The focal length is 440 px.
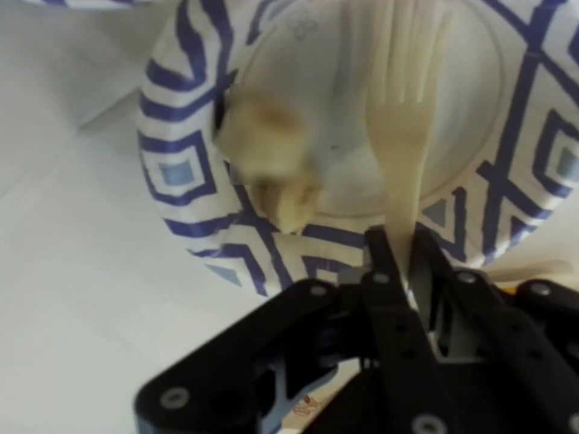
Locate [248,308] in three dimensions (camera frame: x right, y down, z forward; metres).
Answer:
(-0.021, 0.048, 0.233)

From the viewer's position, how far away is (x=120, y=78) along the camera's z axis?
15.0 centimetres

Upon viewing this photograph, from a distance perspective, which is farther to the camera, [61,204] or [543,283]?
[61,204]

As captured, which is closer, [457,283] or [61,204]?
[457,283]

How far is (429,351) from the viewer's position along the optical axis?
0.088 meters

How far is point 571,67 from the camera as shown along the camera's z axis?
13.2 centimetres

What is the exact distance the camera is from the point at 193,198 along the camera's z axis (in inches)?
5.70

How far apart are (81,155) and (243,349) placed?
0.107m

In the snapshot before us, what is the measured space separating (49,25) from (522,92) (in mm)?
156

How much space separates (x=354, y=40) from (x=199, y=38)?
2.41 inches

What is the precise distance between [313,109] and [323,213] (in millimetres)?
50

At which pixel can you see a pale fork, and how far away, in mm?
[400, 132], 154 mm

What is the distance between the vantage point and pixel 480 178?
0.178 m

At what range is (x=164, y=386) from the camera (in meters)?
0.088

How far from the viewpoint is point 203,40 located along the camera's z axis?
107 mm

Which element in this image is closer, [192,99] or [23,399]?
[192,99]

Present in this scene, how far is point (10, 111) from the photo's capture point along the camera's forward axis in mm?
152

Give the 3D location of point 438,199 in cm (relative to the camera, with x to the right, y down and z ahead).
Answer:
(6.5, -0.8, 19.0)
